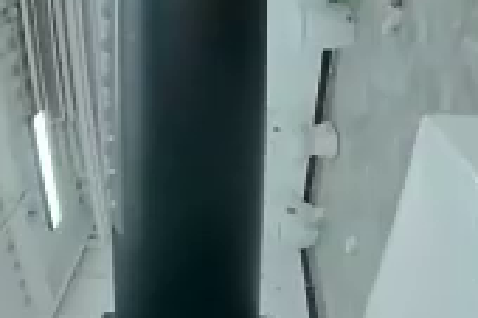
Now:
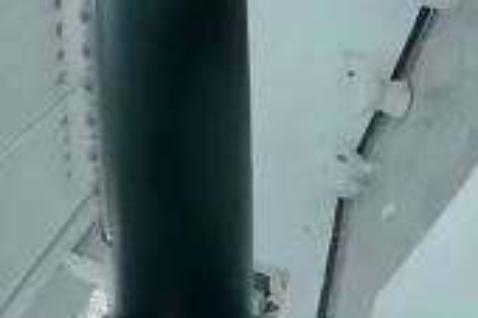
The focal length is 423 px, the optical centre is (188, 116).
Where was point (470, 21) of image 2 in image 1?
[369, 50]
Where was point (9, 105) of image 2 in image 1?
out of view
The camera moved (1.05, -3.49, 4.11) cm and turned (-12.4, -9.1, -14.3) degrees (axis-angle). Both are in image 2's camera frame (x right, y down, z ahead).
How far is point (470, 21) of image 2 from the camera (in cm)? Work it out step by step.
Match in image 1: (369, 50)
Lens distortion: too large to triangulate
Depth ≈ 247.7 cm
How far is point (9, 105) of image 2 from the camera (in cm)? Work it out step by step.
Match in image 1: out of view, so can't triangulate
Depth ≈ 294.8 cm
